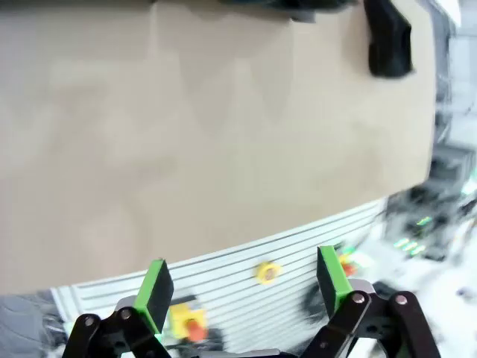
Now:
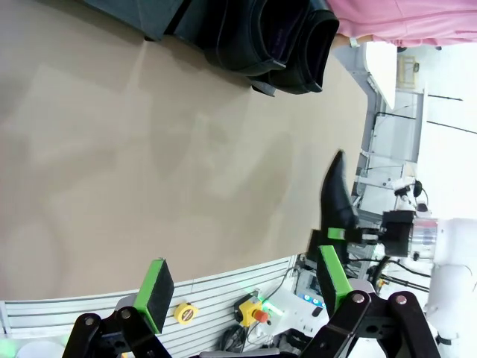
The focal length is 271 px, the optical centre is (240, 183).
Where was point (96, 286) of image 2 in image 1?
[157, 260]
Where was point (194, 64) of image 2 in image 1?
[215, 11]
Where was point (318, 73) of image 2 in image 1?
out of view
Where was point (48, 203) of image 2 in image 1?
[90, 187]
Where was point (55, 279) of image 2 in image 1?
[112, 259]
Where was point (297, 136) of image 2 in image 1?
[359, 68]
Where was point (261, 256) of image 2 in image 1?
[340, 206]
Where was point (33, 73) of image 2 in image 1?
[44, 70]
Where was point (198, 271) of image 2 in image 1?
[269, 230]
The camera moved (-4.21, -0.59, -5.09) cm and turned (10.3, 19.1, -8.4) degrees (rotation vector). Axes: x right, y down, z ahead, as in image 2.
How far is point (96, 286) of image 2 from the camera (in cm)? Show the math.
Match in image 1: (157, 260)
Lens distortion: too large to triangulate
Depth ≈ 33.9 cm
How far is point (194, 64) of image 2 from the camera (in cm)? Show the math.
Match in image 1: (215, 11)
Lens distortion: too large to triangulate
Depth ≈ 38.6 cm
